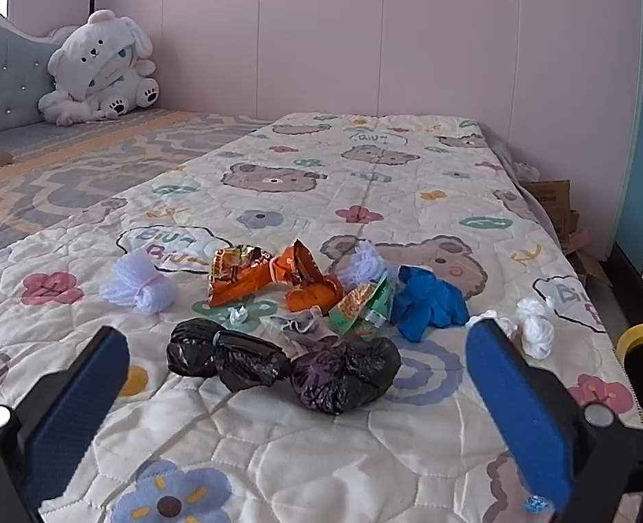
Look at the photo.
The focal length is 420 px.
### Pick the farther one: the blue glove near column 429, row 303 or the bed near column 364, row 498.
The blue glove.

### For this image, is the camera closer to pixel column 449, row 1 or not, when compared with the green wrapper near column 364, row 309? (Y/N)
N.

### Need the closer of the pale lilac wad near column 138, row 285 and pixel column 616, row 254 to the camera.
The pale lilac wad near column 138, row 285.

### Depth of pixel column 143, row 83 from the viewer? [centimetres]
195.7 centimetres.

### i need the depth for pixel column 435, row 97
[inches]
66.4 inches.

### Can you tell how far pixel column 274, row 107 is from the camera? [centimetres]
193.6 centimetres.

